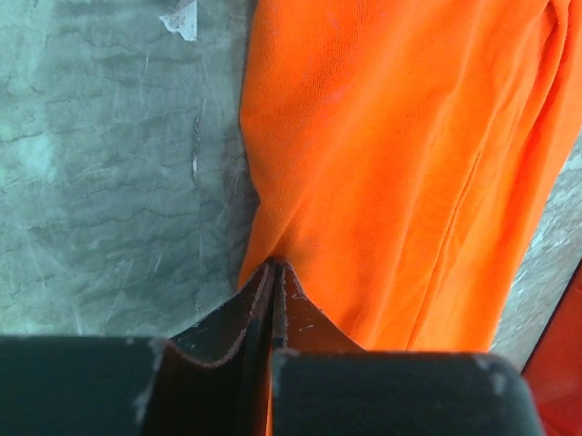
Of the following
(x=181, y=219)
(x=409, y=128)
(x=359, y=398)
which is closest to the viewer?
(x=359, y=398)

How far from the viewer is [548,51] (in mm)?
170

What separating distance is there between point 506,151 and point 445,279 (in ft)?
0.223

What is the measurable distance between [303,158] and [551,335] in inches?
15.35

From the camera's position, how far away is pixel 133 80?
0.100 meters

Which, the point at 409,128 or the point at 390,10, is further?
the point at 409,128

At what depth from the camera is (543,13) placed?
160mm

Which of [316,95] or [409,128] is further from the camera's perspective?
[409,128]

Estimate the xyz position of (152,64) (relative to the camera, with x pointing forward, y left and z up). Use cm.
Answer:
(10.1, 3.4, 3.7)

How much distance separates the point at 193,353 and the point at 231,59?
77mm

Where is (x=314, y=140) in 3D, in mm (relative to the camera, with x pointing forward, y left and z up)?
(122, -7, 23)

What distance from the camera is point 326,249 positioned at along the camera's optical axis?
15.2cm

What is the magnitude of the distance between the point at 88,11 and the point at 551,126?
19.5 cm

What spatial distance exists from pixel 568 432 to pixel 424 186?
1.200 ft

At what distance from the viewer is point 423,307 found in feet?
0.661

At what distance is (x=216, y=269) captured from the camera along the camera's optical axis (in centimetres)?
14.0

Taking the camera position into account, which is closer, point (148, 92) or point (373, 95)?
point (148, 92)

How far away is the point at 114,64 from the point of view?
96 mm

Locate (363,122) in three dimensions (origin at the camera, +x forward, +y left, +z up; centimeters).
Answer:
(13.6, -2.4, 3.1)

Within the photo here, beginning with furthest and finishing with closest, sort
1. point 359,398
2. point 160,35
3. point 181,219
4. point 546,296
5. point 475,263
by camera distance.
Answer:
point 546,296, point 475,263, point 181,219, point 160,35, point 359,398

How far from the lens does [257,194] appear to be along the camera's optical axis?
5.34 inches

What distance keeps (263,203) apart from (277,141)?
0.021 m

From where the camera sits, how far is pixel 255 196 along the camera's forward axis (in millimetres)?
136
